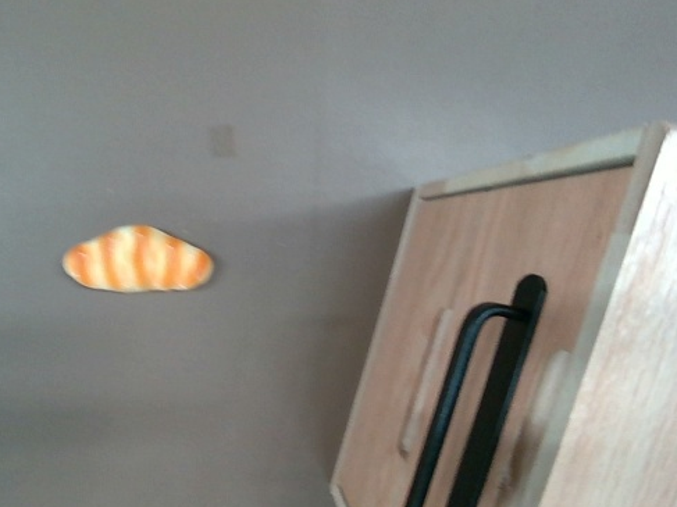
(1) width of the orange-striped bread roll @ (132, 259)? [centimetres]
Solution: 6.1 centimetres.
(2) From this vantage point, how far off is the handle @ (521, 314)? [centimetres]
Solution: 30.0 centimetres.
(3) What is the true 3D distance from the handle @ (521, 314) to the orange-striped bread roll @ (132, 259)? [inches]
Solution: 13.5 inches.
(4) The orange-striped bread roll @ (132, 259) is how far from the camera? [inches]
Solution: 19.6 inches.
